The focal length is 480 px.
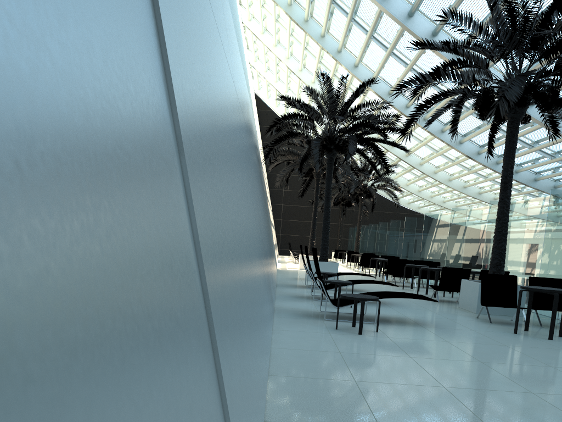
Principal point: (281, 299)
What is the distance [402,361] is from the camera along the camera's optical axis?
17.3 ft

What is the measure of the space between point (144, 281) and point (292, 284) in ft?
41.6

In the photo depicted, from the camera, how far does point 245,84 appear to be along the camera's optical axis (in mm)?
12707

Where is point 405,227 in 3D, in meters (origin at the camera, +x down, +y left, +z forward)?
(-3.20, -5.48, 21.01)

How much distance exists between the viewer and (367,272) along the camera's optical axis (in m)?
22.9

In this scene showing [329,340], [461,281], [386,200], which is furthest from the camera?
[386,200]

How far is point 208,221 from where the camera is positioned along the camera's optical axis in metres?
2.05

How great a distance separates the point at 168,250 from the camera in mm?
1324

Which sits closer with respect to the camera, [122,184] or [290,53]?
[122,184]

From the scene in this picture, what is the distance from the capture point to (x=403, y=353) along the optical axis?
18.7 feet

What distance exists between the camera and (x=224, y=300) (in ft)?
7.15

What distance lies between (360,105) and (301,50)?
10745 millimetres

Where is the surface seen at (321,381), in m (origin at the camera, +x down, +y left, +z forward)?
(0.73, -0.37, 4.31)

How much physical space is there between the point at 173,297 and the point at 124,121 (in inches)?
18.0

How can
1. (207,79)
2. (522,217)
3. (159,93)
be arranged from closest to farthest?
(159,93) < (207,79) < (522,217)

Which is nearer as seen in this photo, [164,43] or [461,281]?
[164,43]

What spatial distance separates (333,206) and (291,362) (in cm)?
3651

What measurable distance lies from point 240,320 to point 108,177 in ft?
5.96

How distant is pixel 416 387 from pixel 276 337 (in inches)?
88.0

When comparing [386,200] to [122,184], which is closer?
[122,184]

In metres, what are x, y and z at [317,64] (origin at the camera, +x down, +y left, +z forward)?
(-11.82, -1.83, 24.03)

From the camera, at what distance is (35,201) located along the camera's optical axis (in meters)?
0.63

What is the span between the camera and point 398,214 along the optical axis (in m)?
40.3
